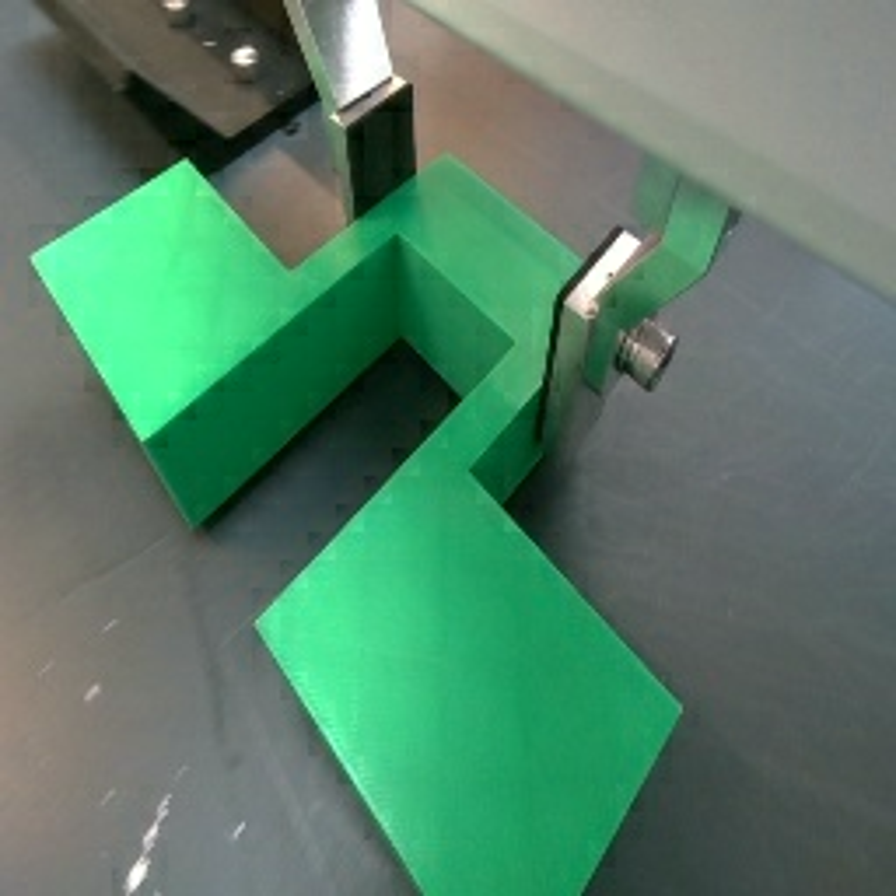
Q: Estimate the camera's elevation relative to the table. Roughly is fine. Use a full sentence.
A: The camera is 13 cm above the table.
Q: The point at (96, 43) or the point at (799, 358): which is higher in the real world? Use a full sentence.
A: Of the point at (96, 43) and the point at (799, 358), the point at (96, 43) is higher.
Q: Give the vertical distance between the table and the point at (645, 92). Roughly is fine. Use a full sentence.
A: Measured up from the table, the point at (645, 92) is at 9 cm.
